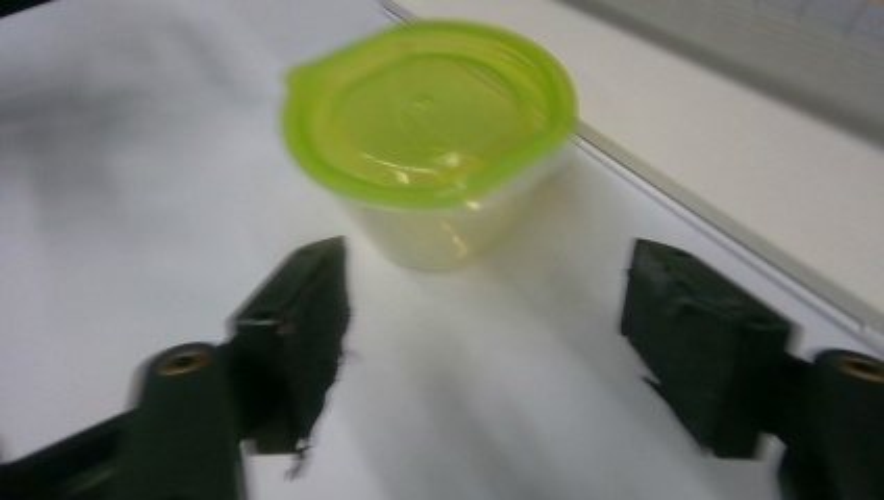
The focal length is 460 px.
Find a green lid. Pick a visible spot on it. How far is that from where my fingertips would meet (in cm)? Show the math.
Where the fingertips would meet: at (477, 276), depth ≈ 11.2 cm
Green lid: at (422, 113), depth ≈ 16.8 cm
Ahead = object depth − fingertip depth = 16.8 − 11.2 = 5.6 cm
Right of the fingertips ≈ -1.6 cm
Down from the fingertips ≈ -5.7 cm
Straight-line distance = √(ahead² + right² + down²) = √(5.6² + (-1.6)² + (-5.7)²) = 8.1 cm
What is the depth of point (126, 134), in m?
0.272
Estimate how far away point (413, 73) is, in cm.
18.1
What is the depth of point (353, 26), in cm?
32.7
